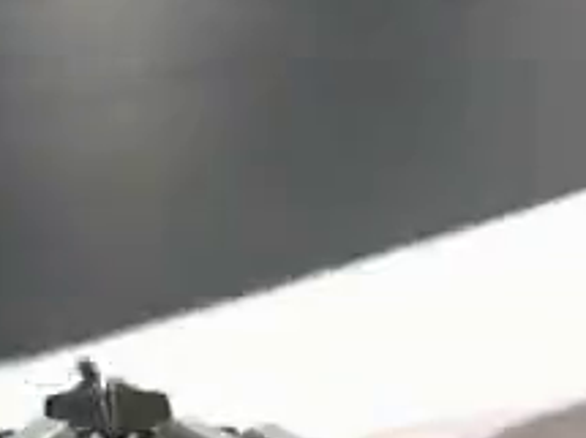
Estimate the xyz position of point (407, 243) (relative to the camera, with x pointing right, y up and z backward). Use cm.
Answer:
(4.3, -1.0, -38.9)

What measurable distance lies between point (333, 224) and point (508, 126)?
0.114m

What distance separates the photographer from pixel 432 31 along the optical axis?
1.738 ft

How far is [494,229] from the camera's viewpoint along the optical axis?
387 millimetres

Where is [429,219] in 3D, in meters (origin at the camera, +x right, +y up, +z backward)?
(0.054, 0.000, -0.402)

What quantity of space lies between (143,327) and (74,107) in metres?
0.158

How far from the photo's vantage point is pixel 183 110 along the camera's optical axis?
1.488 feet

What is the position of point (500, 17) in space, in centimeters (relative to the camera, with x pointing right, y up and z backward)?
(11.1, 11.3, -54.3)

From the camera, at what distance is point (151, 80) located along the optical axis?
0.475m

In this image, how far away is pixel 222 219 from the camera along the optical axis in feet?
1.285

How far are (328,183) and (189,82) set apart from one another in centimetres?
10.6

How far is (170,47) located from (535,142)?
0.629 feet

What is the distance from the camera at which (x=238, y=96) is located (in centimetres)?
46.8

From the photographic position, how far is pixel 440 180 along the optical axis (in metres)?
0.424

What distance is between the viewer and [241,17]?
0.533 m

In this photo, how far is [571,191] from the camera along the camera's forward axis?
422 millimetres
